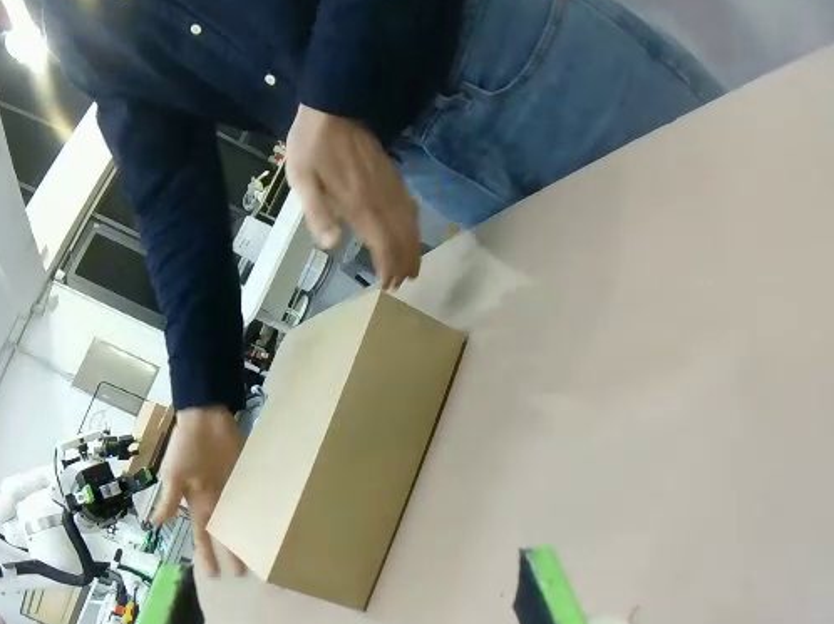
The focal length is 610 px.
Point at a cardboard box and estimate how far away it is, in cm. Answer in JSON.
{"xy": [319, 487], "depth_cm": 44.5}
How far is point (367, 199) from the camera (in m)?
0.448
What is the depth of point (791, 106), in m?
0.237
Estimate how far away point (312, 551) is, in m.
0.439
